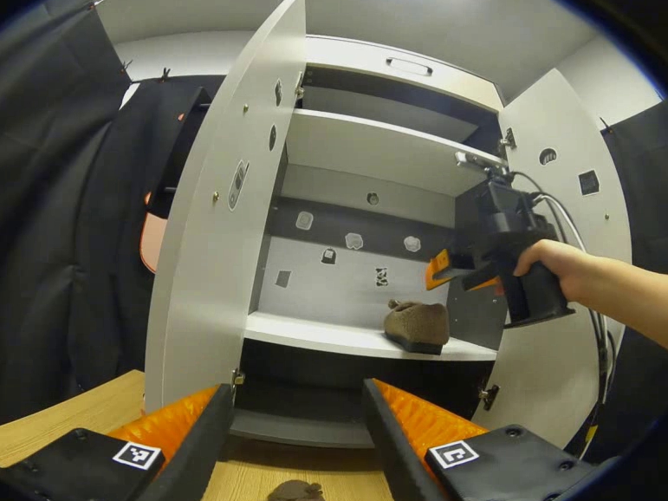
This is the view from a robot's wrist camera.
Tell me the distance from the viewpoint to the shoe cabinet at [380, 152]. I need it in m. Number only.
0.69
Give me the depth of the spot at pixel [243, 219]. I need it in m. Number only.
0.34
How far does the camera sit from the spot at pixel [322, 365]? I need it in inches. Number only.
31
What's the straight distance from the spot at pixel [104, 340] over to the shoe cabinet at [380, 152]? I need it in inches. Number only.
52
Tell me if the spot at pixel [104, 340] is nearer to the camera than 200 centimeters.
Yes
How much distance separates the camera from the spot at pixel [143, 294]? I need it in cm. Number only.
91
